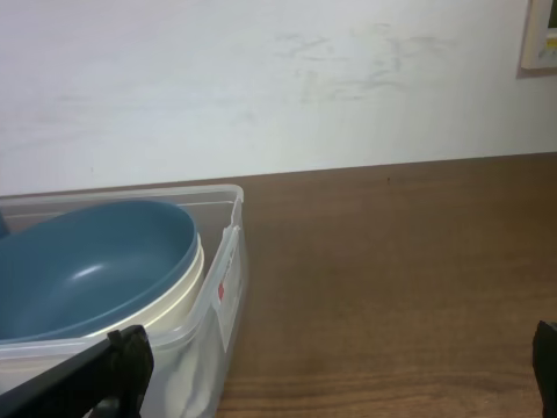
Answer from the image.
[request] vertical gripper-frame offset to the container near column 181, row 393? Roughly is fine.
[reply] Go 13 cm down.
[request] Check whether the blue bowl near column 73, row 273 lies right of the TCP.
[reply] No
[request] How far is the container near column 181, row 393 laterally from where the fingertips are? Roughly is fine.
[reply] 10 cm to the left.
[request] What is the projected distance from the fingertips to the container near column 181, row 393 along the approach direction? Roughly is fine.
[reply] That'd be 9 cm.
[request] How far should I advance the hand so its fingertips are level with the blue bowl near column 73, row 273? Roughly is fine.
[reply] 21 cm.
